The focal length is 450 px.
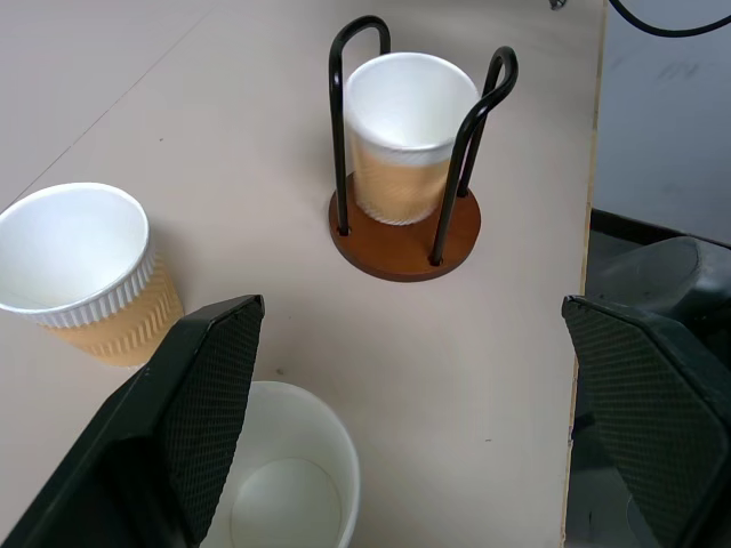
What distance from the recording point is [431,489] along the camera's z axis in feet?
0.766

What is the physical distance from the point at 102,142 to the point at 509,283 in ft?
1.105

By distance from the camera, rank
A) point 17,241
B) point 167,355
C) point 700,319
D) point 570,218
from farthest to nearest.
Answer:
1. point 700,319
2. point 570,218
3. point 17,241
4. point 167,355

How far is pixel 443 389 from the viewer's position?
260 mm

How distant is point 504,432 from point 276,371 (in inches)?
5.25

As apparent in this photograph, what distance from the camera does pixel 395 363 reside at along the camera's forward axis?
267 mm

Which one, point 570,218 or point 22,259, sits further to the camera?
point 570,218

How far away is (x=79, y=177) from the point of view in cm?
34.2

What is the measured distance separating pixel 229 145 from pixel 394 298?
18.9cm

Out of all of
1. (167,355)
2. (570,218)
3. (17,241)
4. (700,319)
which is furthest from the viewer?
(700,319)

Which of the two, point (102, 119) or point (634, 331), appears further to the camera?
point (102, 119)

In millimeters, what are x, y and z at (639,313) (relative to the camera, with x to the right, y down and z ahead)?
(51, 7, 84)

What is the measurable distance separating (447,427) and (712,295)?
0.991 feet

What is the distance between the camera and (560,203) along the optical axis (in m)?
0.332

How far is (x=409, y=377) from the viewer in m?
0.264

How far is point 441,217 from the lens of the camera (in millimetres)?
257

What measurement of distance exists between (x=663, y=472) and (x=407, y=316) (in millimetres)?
214

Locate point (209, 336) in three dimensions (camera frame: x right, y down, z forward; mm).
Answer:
(-26, 10, 74)

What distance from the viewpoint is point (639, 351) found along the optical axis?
0.076 meters

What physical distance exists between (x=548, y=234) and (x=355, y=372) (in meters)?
0.169

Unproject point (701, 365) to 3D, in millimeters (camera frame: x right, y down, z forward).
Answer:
(51, 14, 68)

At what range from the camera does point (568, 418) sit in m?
0.254
